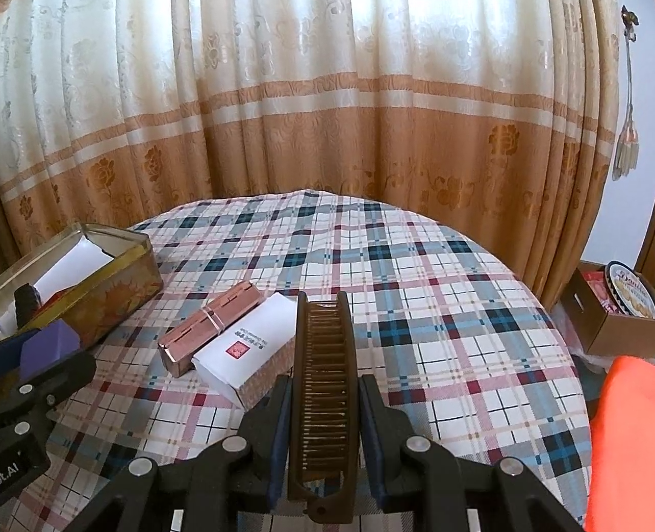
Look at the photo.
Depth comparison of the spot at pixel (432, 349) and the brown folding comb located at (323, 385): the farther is the spot at pixel (432, 349).
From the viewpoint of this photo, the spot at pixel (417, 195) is 649 mm away.
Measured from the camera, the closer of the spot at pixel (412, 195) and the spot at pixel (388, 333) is the spot at pixel (388, 333).
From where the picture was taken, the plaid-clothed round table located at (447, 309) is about 218 mm away.
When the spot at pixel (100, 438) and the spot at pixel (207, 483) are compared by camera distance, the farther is the spot at pixel (100, 438).
